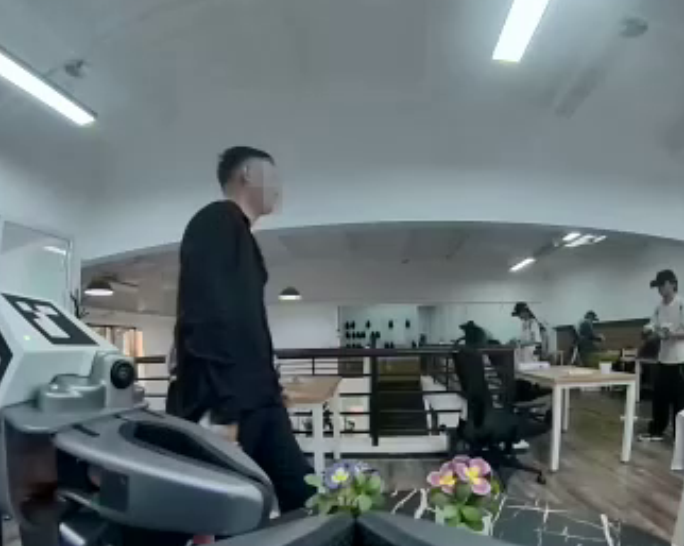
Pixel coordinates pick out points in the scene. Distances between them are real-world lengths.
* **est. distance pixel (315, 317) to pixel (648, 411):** 15.9 feet
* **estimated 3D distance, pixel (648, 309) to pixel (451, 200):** 12.7 feet
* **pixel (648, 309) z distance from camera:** 12.0 feet
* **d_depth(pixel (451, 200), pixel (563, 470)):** 2.9 feet
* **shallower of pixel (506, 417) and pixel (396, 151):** Pixel (506, 417)
